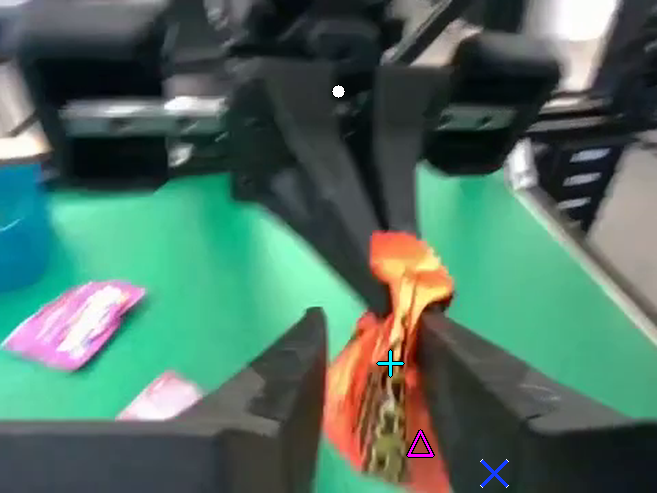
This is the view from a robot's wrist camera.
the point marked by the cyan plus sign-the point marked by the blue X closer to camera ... point marked by the blue X
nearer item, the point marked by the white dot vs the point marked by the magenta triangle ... point marked by the magenta triangle
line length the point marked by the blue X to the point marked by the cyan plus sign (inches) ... 1.5
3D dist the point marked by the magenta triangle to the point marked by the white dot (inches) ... 4.6
